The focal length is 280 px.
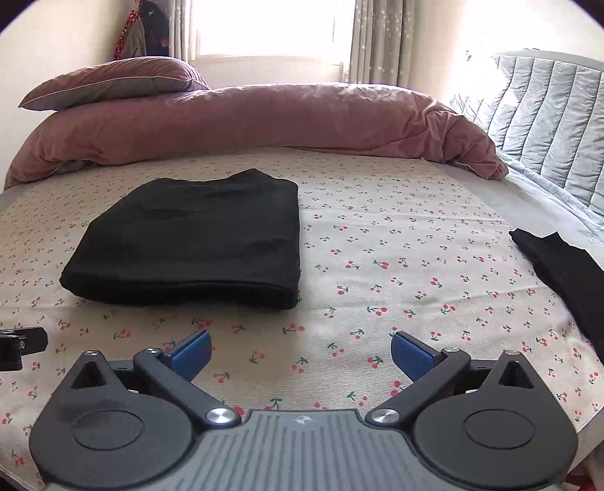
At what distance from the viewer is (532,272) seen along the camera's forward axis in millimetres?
319

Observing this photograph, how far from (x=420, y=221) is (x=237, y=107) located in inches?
20.11

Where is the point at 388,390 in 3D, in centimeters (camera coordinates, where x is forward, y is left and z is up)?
(18.0, -5.8, -9.0)

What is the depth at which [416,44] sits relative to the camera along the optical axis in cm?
181.0

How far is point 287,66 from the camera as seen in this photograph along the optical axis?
1.983 meters

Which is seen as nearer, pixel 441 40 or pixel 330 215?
pixel 330 215

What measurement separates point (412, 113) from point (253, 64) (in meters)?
1.944

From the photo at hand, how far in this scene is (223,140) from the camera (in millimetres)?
632

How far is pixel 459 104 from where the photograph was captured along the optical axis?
4.176ft

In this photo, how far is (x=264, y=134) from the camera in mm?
650

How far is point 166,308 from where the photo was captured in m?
0.229

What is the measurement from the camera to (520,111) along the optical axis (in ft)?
2.752

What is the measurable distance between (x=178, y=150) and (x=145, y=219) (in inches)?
15.58

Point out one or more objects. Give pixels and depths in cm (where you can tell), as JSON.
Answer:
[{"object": "dark garment", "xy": [566, 272]}, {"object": "black pants", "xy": [196, 238], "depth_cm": 28.9}, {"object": "pink duvet", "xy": [264, 117], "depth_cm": 62.8}]

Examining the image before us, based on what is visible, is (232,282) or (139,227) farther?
(139,227)

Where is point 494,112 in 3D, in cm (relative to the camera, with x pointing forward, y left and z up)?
(100.5, -92.9, 74.9)

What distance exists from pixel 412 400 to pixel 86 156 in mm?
884

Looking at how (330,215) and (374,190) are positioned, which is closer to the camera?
(330,215)
